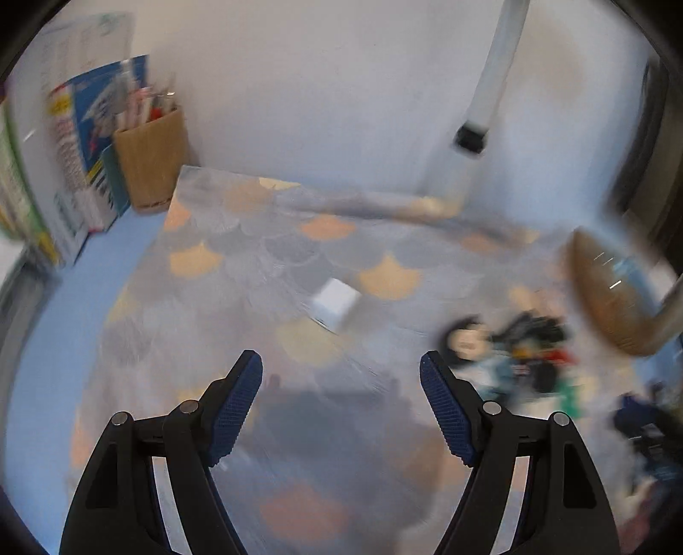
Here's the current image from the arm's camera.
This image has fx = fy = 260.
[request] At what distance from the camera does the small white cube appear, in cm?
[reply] 19.4 cm
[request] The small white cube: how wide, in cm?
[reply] 2.9 cm
